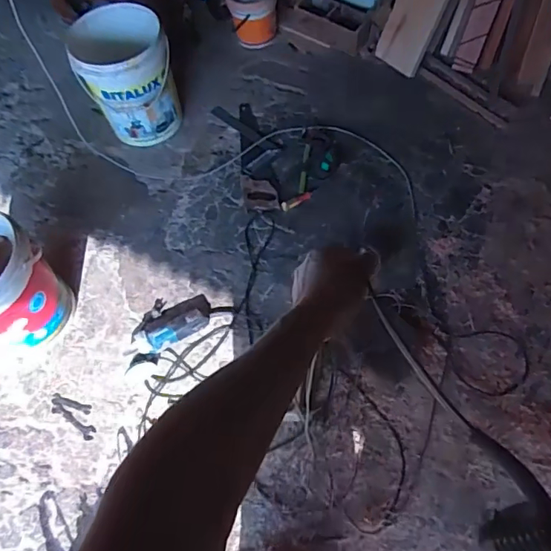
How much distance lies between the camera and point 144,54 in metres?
1.55

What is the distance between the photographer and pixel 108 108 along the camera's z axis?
173.8 centimetres

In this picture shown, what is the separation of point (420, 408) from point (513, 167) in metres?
0.88

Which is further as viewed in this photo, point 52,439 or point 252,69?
point 252,69

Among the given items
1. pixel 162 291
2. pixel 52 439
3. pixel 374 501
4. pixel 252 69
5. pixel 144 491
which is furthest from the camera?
pixel 252 69

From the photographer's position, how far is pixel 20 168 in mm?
1862

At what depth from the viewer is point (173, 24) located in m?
1.94

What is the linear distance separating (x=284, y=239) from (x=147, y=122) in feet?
2.13

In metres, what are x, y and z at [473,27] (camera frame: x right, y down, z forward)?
(0.722, -0.904, 1.796)

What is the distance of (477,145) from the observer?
1.69m

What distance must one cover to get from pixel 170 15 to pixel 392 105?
0.92 m

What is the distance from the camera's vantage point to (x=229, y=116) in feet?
6.14

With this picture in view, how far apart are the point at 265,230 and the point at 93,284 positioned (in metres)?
0.57

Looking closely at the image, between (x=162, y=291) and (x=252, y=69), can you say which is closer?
(x=162, y=291)

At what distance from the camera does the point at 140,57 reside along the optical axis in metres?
1.54

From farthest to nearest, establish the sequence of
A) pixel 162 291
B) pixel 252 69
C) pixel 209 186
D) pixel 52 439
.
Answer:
pixel 252 69
pixel 209 186
pixel 162 291
pixel 52 439

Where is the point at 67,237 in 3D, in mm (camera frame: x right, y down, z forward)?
(-691, -127, 1664)

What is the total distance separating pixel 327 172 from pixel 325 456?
0.92m

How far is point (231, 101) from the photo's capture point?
1911mm

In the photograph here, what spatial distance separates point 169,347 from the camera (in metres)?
1.42

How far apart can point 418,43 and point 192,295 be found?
1267mm

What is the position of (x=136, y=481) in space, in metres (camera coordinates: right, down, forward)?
(-0.085, 0.126, 0.302)
